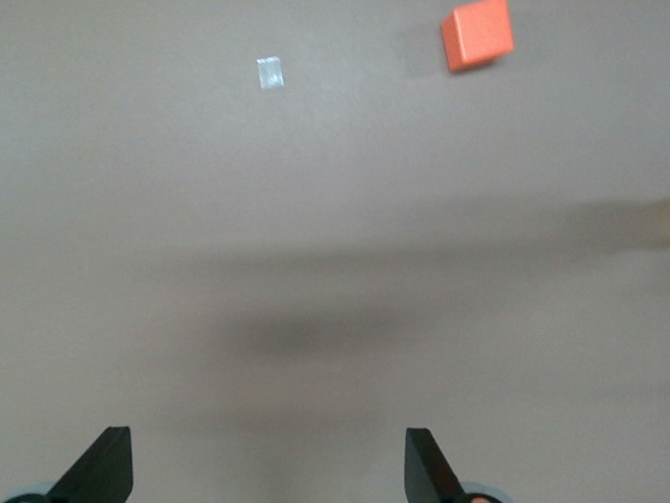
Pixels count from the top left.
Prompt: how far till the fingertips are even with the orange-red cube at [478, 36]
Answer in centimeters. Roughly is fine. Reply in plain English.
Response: Moving straight along its axis, the tool tip reaches the level of the orange-red cube at [478, 36] after 30 centimeters.

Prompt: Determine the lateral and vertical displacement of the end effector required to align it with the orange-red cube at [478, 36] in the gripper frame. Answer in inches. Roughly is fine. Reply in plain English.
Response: In the gripper frame, pointing the fingers straight at the orange-red cube at [478, 36] calls for a shift of 7 inches to the right and 10 inches up.

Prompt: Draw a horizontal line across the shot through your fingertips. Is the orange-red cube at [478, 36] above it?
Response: Yes.

